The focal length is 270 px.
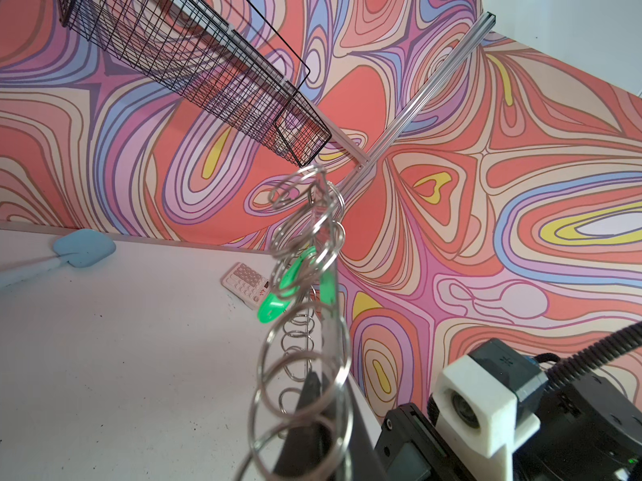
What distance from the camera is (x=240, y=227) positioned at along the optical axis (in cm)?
83.6

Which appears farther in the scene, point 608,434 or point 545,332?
point 545,332

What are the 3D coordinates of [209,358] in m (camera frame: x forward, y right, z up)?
(0.543, -0.221, -0.220)

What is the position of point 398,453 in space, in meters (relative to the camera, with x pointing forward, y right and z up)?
(0.173, 0.050, -0.128)

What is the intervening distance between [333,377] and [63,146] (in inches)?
23.90

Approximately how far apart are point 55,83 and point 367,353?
2.986ft

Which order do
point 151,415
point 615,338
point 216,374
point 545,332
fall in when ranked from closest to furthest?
point 615,338, point 151,415, point 216,374, point 545,332

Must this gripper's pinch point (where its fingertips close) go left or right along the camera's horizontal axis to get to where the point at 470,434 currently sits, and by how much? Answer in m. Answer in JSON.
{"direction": "right", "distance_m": 0.078}

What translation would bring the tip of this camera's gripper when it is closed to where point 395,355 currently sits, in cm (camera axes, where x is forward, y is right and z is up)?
(72.3, 22.6, -27.6)

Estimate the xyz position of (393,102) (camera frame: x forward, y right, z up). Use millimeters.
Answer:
(823, 226, 401)

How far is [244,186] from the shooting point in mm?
740

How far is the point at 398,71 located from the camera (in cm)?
75.3

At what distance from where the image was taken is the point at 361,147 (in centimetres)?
87.7

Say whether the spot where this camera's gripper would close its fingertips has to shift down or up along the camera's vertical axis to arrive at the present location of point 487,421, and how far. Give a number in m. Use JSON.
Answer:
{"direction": "down", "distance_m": 0.029}

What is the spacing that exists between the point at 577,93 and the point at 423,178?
389 millimetres

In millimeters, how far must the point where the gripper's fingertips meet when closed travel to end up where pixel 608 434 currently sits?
194

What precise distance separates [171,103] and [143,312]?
14.64 inches

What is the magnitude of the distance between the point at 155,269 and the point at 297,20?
22.41 inches

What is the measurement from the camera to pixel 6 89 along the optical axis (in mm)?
381

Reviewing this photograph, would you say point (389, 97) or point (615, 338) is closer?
point (615, 338)

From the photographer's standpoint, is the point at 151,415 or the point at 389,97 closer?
the point at 151,415

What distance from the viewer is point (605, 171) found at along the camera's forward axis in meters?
0.59

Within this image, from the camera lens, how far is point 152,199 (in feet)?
2.01

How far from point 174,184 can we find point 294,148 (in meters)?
0.30

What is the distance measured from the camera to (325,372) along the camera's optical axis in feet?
0.27

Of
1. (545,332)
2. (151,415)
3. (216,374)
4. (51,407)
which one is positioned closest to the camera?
(51,407)

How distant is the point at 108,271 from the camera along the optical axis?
52.4 centimetres
